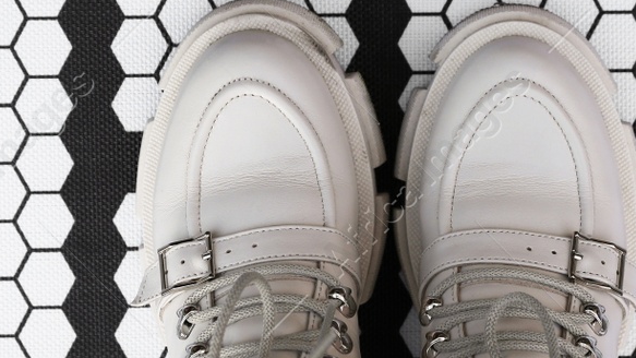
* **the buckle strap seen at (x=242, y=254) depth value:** 54 centimetres
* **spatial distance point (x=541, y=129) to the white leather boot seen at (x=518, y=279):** 7 centimetres
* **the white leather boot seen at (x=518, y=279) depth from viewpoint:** 53 centimetres
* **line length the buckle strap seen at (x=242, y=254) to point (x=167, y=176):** 5 centimetres
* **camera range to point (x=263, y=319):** 52 centimetres
